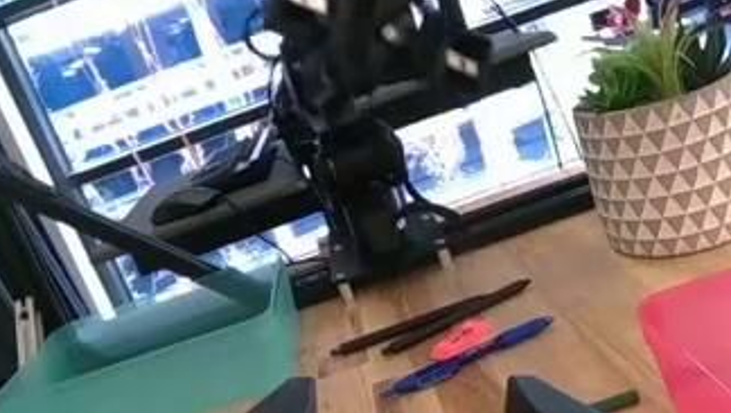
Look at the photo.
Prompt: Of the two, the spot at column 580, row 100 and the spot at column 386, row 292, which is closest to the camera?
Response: The spot at column 580, row 100 is closest.

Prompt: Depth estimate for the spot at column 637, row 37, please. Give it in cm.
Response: Looks like 60 centimetres.

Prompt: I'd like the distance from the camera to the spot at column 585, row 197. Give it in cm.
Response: It's about 79 centimetres away.

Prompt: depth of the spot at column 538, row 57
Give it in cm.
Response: Estimated at 123 centimetres.

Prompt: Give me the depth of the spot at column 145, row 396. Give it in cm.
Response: Roughly 60 centimetres from the viewpoint.

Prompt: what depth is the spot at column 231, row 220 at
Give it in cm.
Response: 114 centimetres.

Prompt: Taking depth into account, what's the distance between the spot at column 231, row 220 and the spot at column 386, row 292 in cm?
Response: About 46 centimetres apart.

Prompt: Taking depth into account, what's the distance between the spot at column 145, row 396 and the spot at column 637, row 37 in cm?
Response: ~49 centimetres

